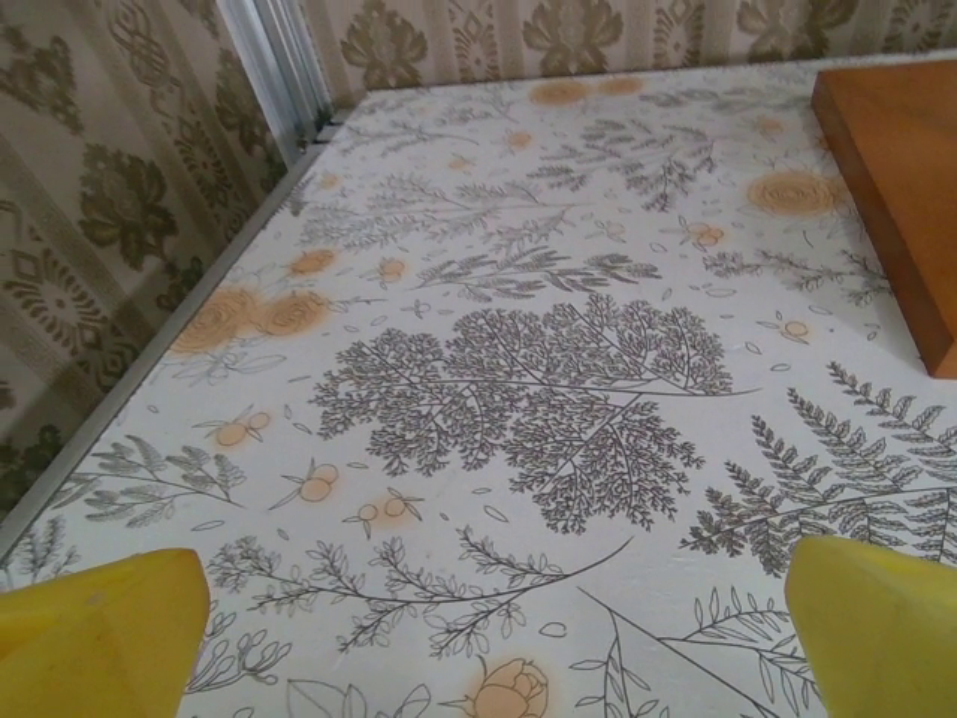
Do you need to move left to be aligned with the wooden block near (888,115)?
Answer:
no
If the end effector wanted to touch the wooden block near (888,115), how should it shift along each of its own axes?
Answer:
right: 19.0 cm; up: 5.7 cm; forward: 22.9 cm
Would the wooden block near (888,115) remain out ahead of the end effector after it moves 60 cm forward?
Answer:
no
